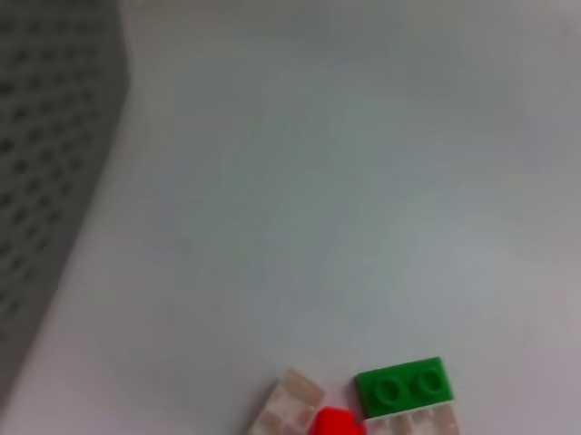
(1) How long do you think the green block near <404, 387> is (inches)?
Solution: 1.2in
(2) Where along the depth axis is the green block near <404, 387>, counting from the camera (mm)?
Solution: 189mm
